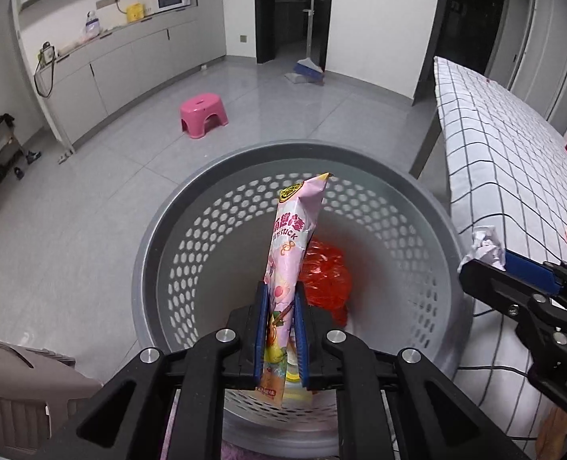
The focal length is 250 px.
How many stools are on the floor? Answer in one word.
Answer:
One
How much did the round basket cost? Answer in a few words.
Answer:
Can't tell from the photo.
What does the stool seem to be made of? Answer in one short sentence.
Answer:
It seems to be made of plastic.
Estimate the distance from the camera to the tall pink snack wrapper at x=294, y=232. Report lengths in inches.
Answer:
4.8
